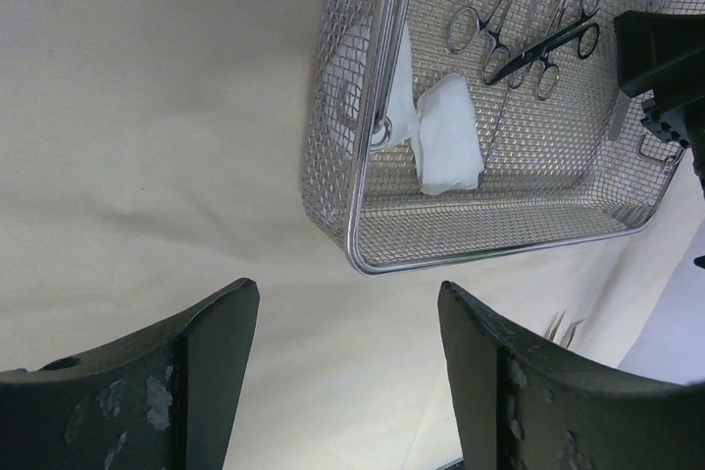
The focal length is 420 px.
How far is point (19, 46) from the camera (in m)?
0.161
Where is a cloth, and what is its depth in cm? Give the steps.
Pixel: (446, 144)
Opposite edges: (435, 84), (454, 189)
Size in the image = √((454 − 435)² + (189 − 84)²) = 107 px
Real size ≈ 7.6 cm
Depth = focal length × real size / size in the image = 420 × 7.6 / 107 = 29.8 cm
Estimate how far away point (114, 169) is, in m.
0.196
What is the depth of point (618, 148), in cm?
41.0
